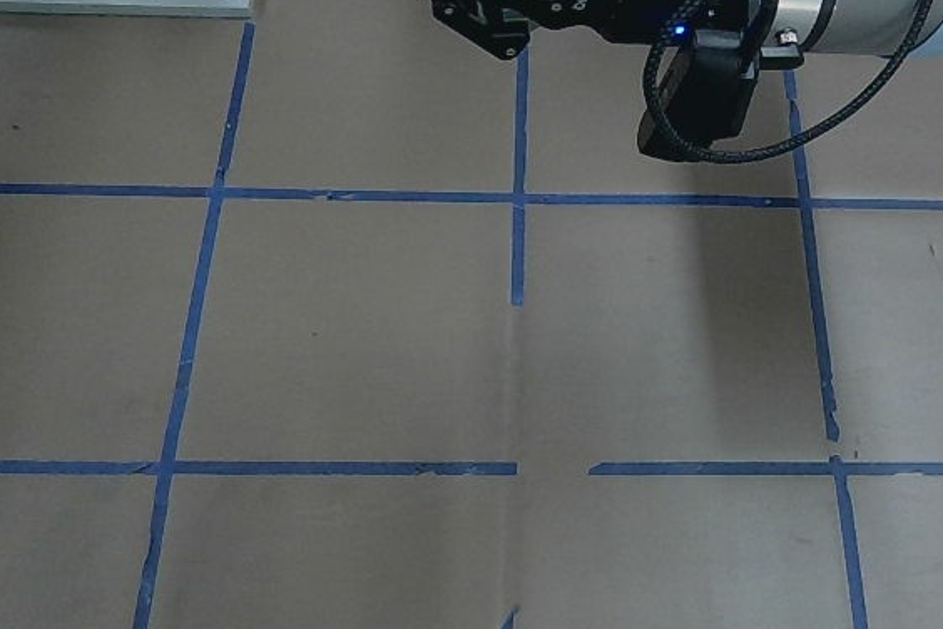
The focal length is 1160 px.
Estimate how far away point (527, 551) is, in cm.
82.4
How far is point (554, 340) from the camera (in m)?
0.903
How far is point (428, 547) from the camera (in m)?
0.819
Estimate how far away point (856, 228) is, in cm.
97.4
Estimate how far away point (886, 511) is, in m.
0.849
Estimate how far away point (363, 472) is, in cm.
84.2
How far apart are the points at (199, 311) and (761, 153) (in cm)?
48.4
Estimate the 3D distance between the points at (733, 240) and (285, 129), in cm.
39.1
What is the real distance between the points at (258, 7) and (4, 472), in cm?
45.7
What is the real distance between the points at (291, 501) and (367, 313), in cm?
15.8
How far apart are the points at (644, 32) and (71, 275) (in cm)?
56.8
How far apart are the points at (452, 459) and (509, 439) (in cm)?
4.4
